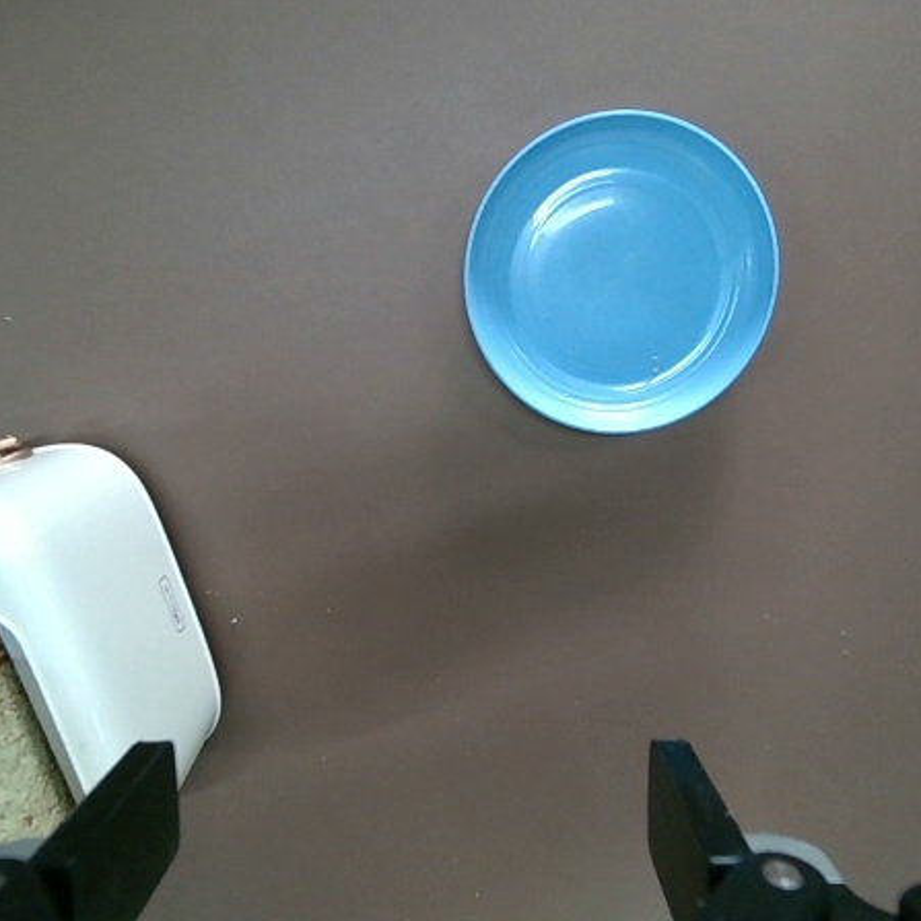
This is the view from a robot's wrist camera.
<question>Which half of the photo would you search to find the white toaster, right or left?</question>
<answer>left</answer>
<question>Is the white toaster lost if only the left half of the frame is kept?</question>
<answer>no</answer>
